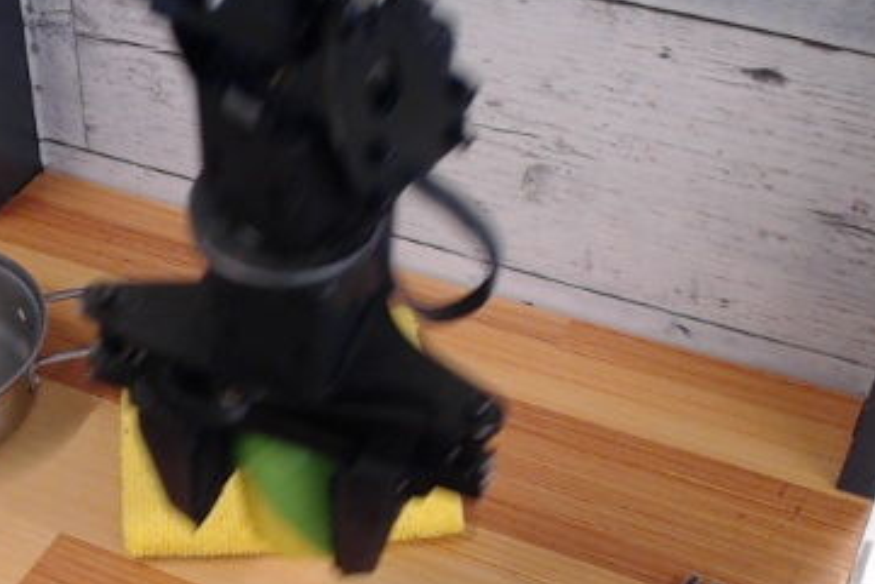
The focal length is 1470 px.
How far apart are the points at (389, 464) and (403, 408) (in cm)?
1.6
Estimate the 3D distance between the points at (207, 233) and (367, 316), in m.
0.059
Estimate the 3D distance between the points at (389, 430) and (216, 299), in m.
0.052
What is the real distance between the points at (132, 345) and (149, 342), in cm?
2.3
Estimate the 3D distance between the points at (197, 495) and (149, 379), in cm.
4.1
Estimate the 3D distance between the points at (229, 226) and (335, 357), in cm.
4.3
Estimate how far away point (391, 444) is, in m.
0.341
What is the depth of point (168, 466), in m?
0.370
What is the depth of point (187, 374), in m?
0.358
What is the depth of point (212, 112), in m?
0.283
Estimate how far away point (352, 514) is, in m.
0.353
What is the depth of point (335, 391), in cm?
33.3
